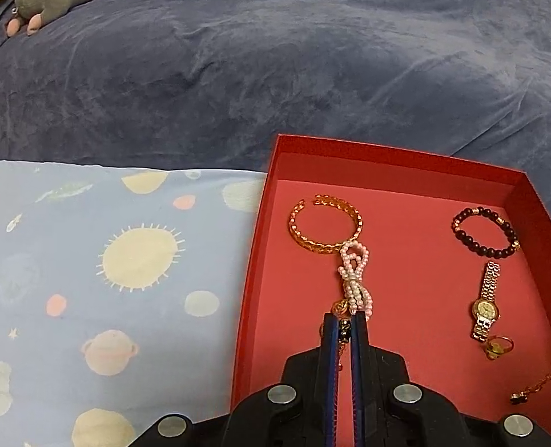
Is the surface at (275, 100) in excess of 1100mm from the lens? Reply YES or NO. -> NO.
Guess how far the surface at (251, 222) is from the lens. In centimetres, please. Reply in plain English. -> The depth of the surface at (251, 222) is 28.6cm.
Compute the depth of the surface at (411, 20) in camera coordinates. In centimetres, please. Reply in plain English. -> The surface at (411, 20) appears at a camera distance of 74.8cm.
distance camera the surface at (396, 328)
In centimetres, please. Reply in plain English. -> The surface at (396, 328) sits 22.4cm from the camera.
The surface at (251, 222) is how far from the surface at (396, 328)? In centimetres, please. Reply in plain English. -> The Euclidean distance from the surface at (396, 328) to the surface at (251, 222) measures 13.9cm.
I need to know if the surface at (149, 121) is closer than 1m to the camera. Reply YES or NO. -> YES.
